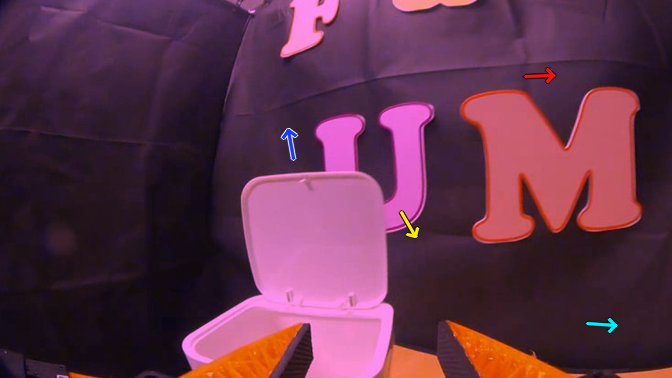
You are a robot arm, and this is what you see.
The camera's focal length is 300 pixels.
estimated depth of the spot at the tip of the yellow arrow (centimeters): 60
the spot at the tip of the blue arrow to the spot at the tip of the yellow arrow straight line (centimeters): 48
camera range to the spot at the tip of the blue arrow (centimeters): 83
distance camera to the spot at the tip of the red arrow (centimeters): 42
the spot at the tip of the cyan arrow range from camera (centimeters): 31
